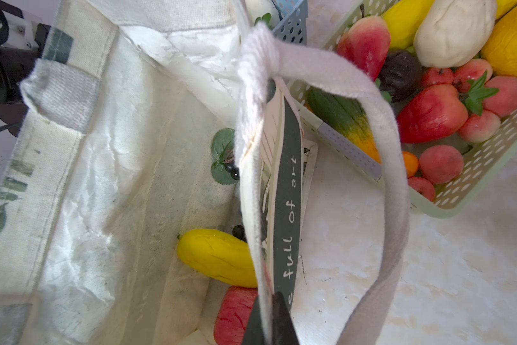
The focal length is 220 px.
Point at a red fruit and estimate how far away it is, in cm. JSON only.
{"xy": [434, 114], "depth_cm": 23.9}
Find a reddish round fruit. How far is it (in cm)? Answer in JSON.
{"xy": [441, 160], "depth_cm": 23.6}
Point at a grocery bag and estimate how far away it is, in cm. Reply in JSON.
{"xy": [89, 300], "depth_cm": 16.3}
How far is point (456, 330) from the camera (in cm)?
23.3
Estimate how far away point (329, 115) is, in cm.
26.7
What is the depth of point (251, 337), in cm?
6.9
